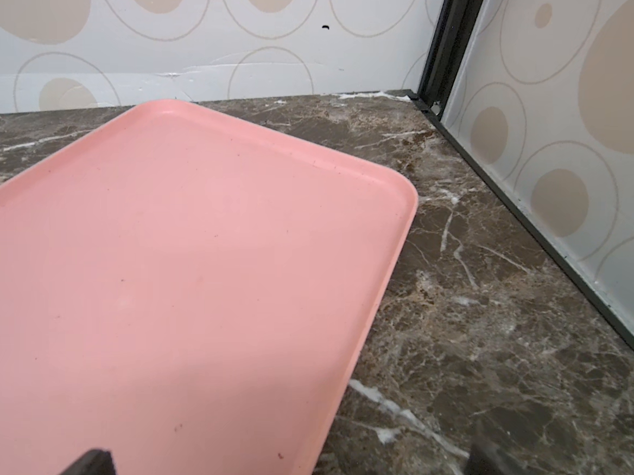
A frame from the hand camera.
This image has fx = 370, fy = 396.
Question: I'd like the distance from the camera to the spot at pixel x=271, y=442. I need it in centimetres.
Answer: 16 cm

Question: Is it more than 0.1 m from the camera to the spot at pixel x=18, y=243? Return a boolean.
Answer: True

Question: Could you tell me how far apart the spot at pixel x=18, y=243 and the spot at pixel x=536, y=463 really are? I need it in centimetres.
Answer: 32 cm

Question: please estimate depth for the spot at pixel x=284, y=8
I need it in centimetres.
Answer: 39 cm

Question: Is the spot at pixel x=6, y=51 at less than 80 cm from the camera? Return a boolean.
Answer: True

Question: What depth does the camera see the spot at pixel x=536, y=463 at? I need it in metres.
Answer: 0.17 m

